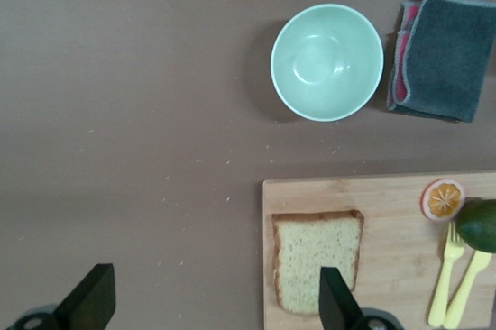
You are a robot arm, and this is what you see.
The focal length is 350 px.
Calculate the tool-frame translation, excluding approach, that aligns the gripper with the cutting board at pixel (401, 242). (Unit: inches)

right by 8.9 / down by 4.0

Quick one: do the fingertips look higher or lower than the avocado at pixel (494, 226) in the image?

Lower

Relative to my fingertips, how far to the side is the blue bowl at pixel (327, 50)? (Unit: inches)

right by 4.3

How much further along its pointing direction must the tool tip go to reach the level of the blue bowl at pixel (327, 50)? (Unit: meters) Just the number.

0.250

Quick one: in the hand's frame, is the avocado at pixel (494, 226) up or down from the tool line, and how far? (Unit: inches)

down by 2.3

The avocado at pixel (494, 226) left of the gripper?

Nope

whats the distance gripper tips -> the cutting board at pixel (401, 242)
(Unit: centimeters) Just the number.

37.9

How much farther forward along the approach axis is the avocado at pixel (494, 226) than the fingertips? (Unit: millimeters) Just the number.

227

